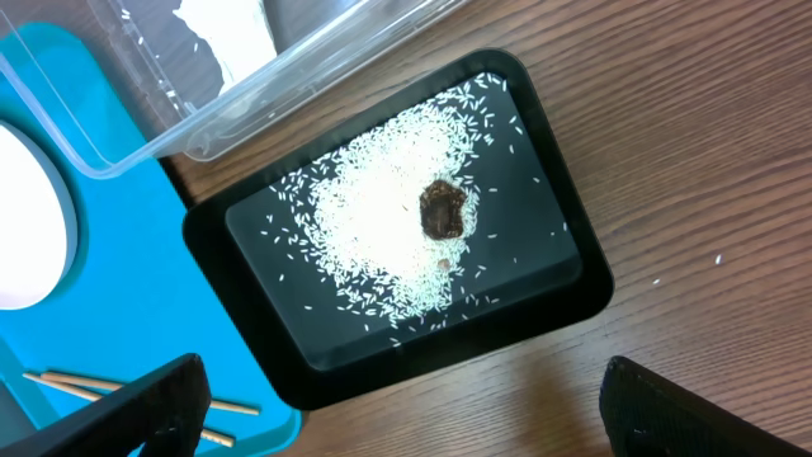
Operator: sideways move needed to align with the black tray near x=557, y=298? Answer in centimetres. Tell me briefly.
Robot: 11.6 centimetres right to line up with the black tray near x=557, y=298.
Operator: sideways move needed to align with the teal tray near x=114, y=316? Answer in centimetres. Tell me briefly.
Robot: 28.2 centimetres left to line up with the teal tray near x=114, y=316.
Operator: sideways move needed to align with the small brown scrap near x=442, y=208? Answer in centimetres. Tell me briefly.
Robot: 2.8 centimetres right to line up with the small brown scrap near x=442, y=208.
